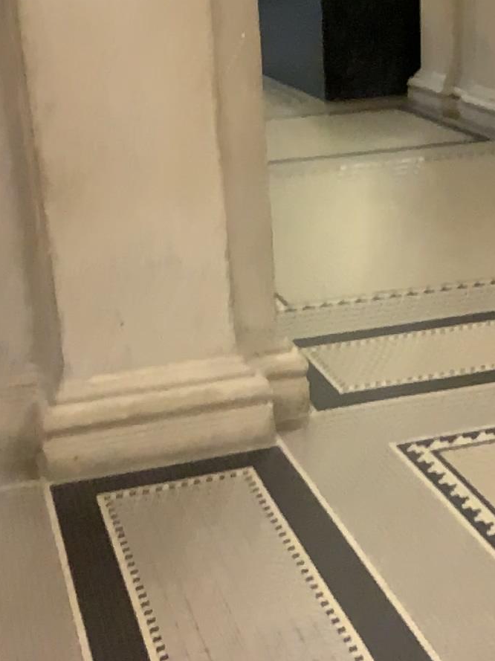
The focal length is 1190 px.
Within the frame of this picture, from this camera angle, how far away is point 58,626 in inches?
111

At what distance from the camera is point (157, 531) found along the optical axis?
3225 millimetres

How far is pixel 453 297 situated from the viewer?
15.4 feet

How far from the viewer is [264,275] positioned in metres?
3.88

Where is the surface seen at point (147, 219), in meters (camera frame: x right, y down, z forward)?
(-0.29, -0.32, 3.51)

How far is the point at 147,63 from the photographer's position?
337cm

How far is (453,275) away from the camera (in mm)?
4891

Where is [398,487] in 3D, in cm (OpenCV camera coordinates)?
(43, 45, 336)

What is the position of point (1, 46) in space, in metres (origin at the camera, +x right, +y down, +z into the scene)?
(-0.68, -0.79, 3.38)

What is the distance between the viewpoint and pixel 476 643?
8.61 feet

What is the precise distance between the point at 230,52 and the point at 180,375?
3.19ft

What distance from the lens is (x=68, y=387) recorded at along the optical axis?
11.9 ft

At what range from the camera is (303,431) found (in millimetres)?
3768
